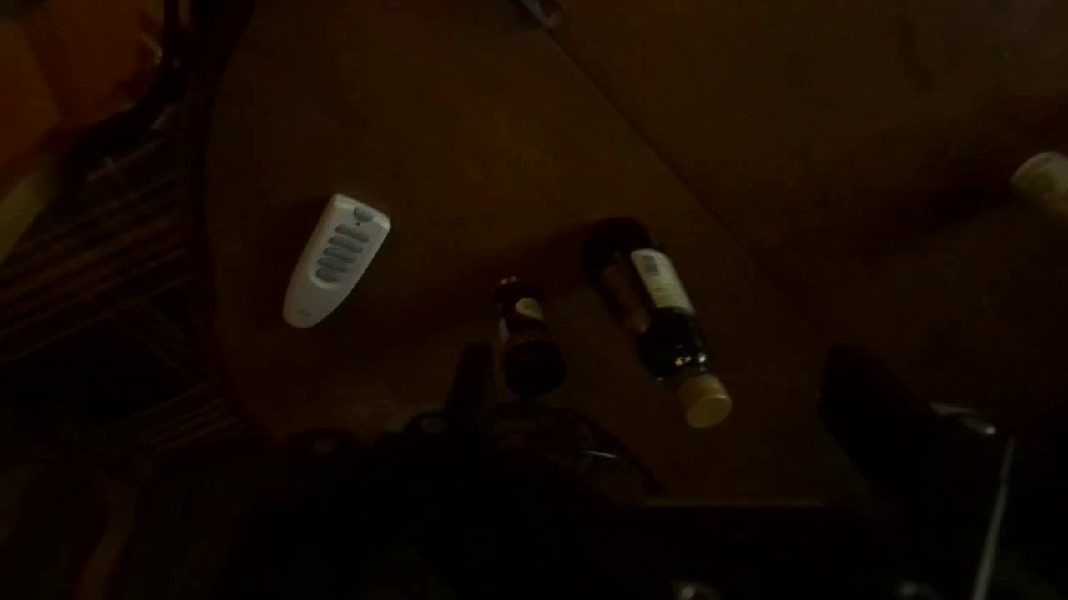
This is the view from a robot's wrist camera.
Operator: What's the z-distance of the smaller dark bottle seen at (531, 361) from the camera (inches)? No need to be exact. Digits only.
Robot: 19
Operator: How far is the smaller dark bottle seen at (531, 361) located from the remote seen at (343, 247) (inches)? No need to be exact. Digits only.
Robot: 7
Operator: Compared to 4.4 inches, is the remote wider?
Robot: No
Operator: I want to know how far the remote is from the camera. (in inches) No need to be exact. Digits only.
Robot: 19
